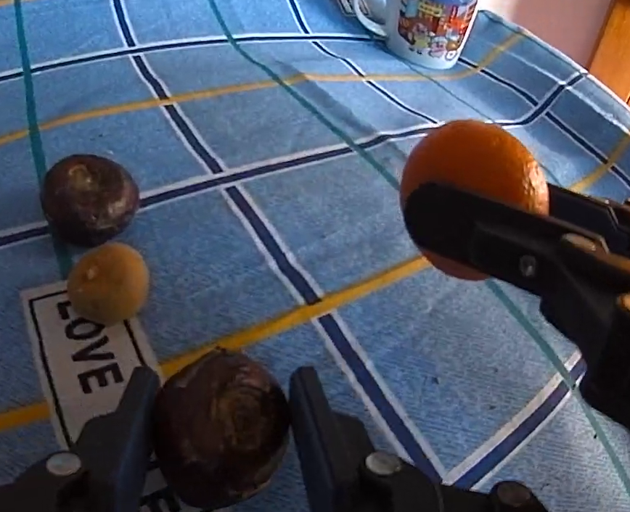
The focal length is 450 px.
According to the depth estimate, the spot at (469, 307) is 18cm from the camera.
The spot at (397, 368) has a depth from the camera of 15cm.
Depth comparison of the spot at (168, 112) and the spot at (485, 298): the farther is the spot at (168, 112).
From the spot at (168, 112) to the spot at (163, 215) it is 9cm.
